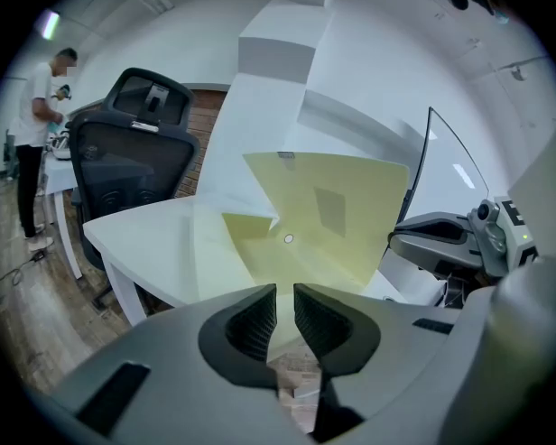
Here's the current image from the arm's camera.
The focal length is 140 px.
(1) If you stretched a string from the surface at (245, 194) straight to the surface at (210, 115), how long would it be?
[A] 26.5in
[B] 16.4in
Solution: A
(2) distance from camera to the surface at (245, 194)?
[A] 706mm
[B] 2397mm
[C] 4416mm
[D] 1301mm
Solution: A
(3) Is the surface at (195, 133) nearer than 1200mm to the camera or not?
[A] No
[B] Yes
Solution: B
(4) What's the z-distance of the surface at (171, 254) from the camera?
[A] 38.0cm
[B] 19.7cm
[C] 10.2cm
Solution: B
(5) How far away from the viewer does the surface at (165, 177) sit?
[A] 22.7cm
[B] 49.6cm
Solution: B
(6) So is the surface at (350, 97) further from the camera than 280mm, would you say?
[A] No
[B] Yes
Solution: B
